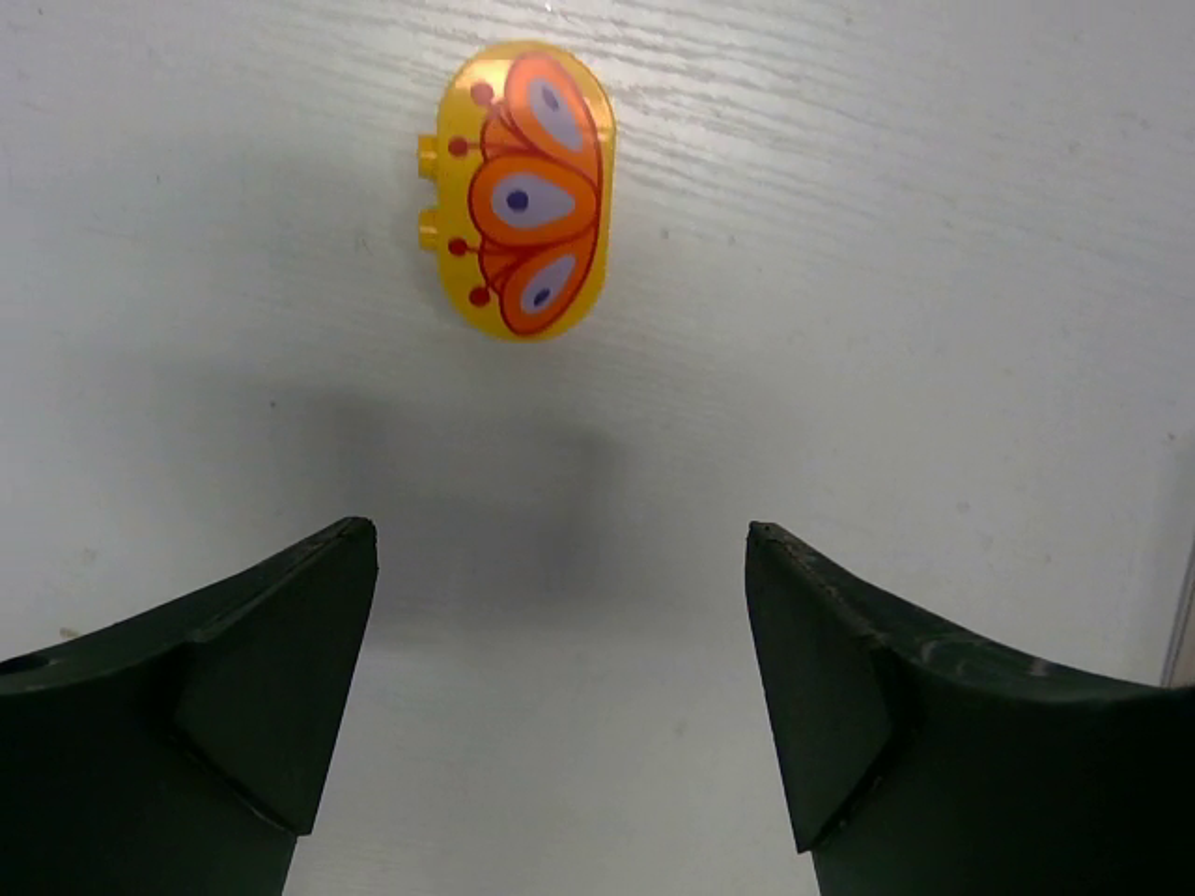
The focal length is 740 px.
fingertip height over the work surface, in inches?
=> Roughly 2.7 in.
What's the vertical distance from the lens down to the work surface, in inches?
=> Roughly 8.0 in.
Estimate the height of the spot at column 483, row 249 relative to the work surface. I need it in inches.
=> Roughly 1.2 in.
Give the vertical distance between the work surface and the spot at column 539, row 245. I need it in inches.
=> Roughly 1.3 in.
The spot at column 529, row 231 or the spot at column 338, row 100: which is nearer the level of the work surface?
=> The spot at column 338, row 100.
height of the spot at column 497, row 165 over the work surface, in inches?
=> Roughly 1.2 in.
